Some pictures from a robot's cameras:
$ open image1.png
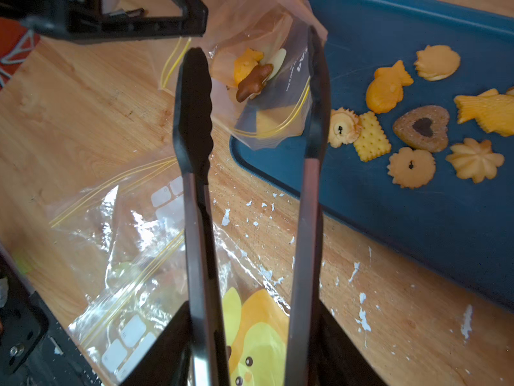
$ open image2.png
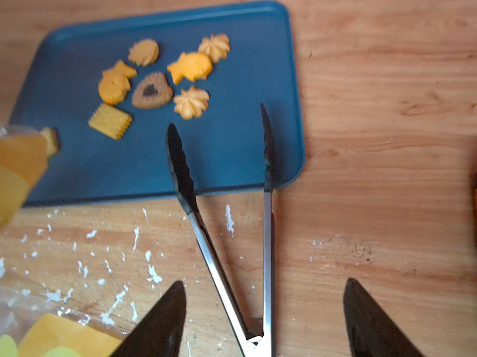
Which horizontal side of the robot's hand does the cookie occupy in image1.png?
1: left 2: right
2
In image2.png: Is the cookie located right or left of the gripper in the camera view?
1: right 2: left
2
